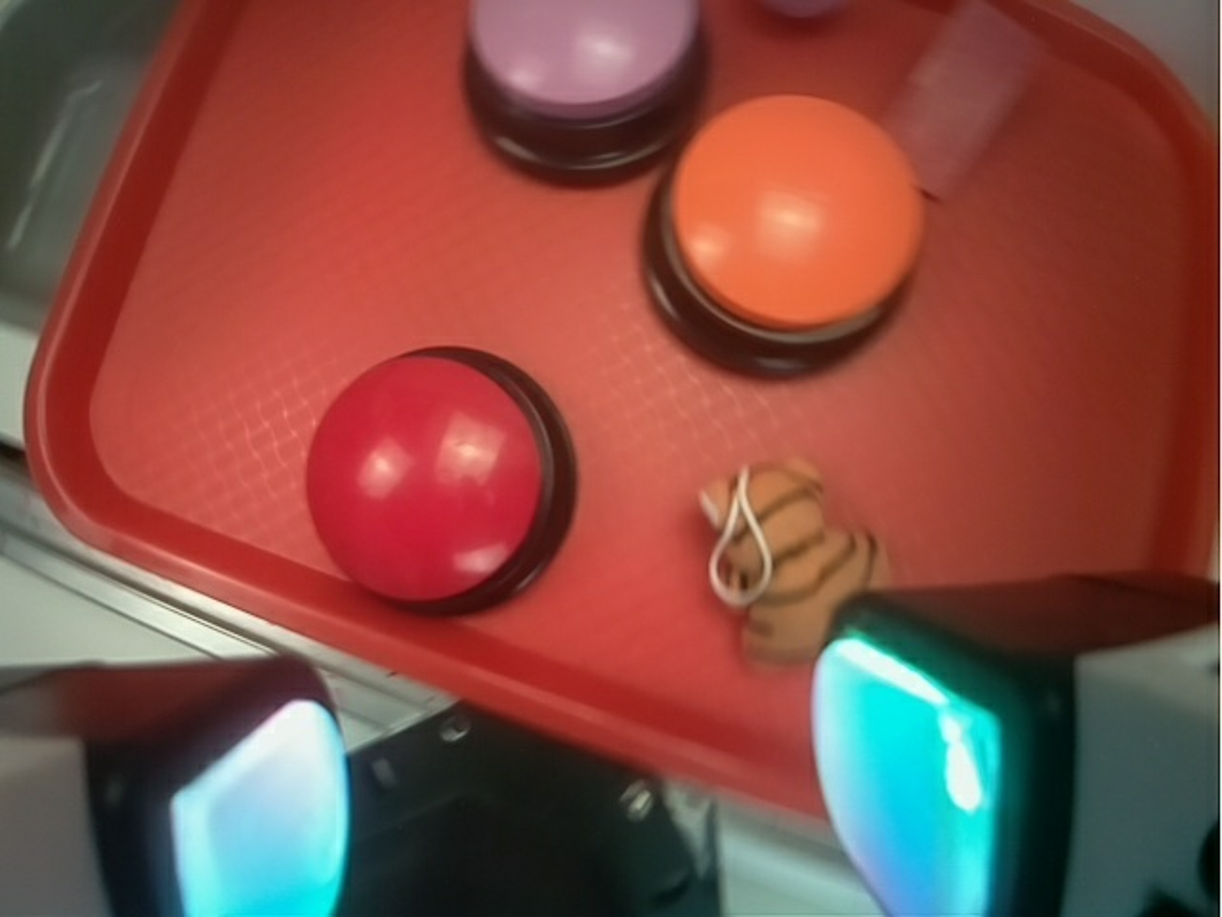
1. Depth reading at the orange button at column 795, row 199?
A: 172mm
B: 343mm
A
2. Depth reading at the small orange plush tiger at column 783, row 568?
A: 304mm
B: 169mm
B
3. Depth reading at the red tray at column 302, row 220?
A: 136mm
B: 51mm
C: 224mm
D: 83mm
C
4. The orange button at column 795, row 199 width?
A: 38mm
B: 70mm
C: 20mm
B
5. How far are the red tray at column 302, row 220 and the small orange plush tiger at column 783, row 568 from each other?
A: 202mm
B: 412mm
C: 49mm
D: 99mm
A
